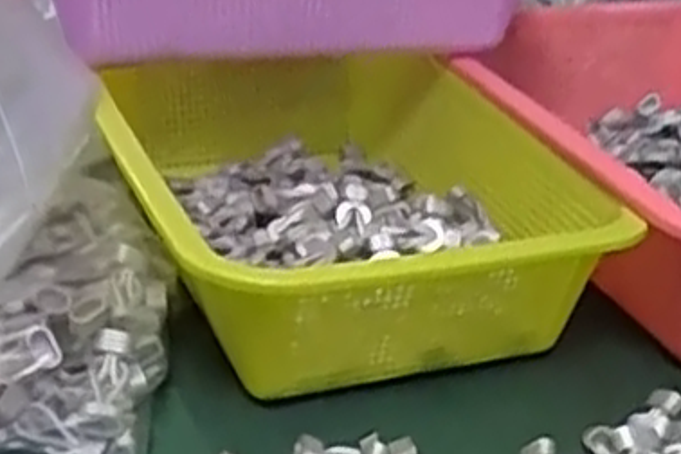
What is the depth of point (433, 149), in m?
0.480
